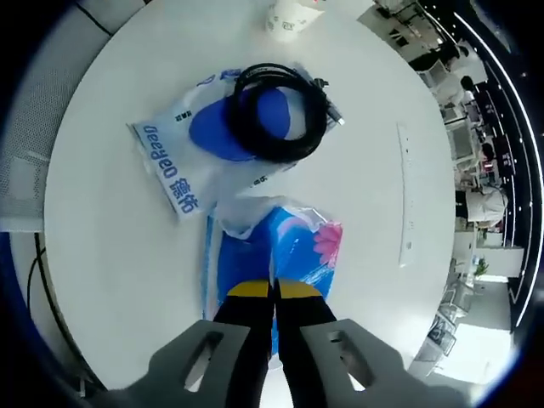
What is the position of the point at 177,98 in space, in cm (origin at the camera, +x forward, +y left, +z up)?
(14.6, 10.3, 10.8)

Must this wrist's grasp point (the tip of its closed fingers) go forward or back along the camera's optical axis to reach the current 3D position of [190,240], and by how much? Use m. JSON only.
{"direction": "forward", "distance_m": 0.020}

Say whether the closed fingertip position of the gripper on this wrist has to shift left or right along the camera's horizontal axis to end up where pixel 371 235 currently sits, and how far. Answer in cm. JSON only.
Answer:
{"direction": "right", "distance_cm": 12.9}

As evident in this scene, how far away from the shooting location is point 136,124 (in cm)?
11.0

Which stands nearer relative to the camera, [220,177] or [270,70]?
[220,177]

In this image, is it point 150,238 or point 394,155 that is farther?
point 394,155

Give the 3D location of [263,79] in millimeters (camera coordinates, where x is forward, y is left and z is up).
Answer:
(166, 12, 134)

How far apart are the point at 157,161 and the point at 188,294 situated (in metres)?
0.124

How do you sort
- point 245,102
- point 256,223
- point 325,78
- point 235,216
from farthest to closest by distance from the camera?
1. point 325,78
2. point 245,102
3. point 235,216
4. point 256,223

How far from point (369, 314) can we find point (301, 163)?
275 millimetres

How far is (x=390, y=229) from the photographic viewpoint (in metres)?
0.253

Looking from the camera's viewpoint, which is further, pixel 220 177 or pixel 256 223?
pixel 220 177

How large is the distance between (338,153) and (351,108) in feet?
0.304

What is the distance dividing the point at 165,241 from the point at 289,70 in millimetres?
230

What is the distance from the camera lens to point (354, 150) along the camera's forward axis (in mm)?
229

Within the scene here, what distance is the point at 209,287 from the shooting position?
0.147 m

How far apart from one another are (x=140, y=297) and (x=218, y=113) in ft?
0.657

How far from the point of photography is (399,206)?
26.6 centimetres

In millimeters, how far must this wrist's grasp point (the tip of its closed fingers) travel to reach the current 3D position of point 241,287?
46

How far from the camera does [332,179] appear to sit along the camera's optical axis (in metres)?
0.210

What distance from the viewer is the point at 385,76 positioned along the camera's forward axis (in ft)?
1.004

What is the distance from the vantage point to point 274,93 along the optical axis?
0.172m

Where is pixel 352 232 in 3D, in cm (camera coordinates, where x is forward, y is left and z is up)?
(21.8, -10.1, -4.2)

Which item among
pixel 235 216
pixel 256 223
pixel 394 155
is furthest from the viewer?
pixel 394 155

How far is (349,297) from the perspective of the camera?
0.214 metres

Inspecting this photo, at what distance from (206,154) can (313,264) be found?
12.7 centimetres

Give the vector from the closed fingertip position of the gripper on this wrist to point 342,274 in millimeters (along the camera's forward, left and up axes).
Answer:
(82, -78, -41)
